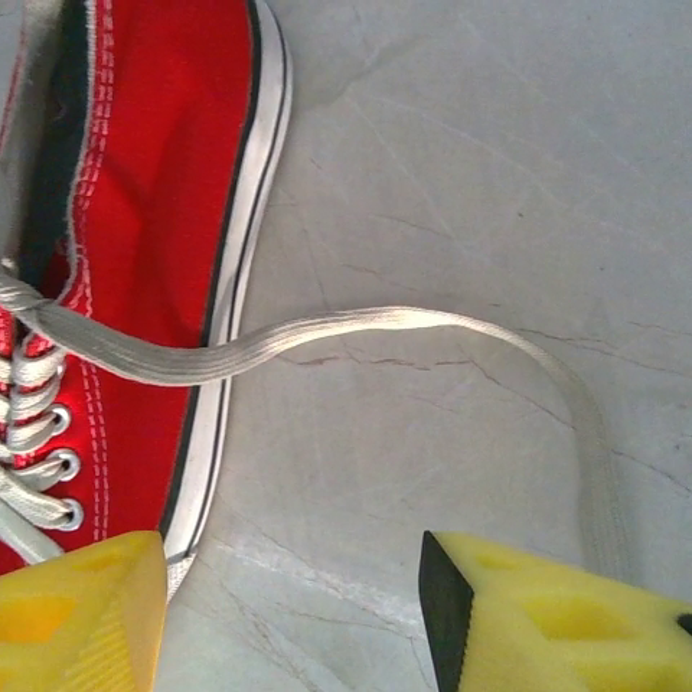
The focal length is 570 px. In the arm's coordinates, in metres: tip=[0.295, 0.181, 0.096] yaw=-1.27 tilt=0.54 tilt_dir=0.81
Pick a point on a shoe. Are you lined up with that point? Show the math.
Shoe: pixel (152, 104)
Going straight down, the gripper lands at: (369, 461)
Gap right in the image: about -0.045 m
Gap up in the image: about 0.096 m
Image right, in the arm's axes = (cos(yaw), sin(yaw)) = (cos(-1.27), sin(-1.27)) = (0.296, -0.955)
Image up, in the arm's axes = (-sin(yaw), cos(yaw)) = (0.955, 0.296)
Move = gap right * image right + gap up * image up = -0.045 * (0.296, -0.955) + 0.096 * (0.955, 0.296) = (0.078, 0.071) m
New position = tip + move = (0.295, 0.181) + (0.078, 0.071) = (0.373, 0.252) m
Distance to move = sqrt(0.078^2 + 0.071^2) = 0.105 m
Lined up (within 0.02 m)? 0.105 >= 0.02, so no
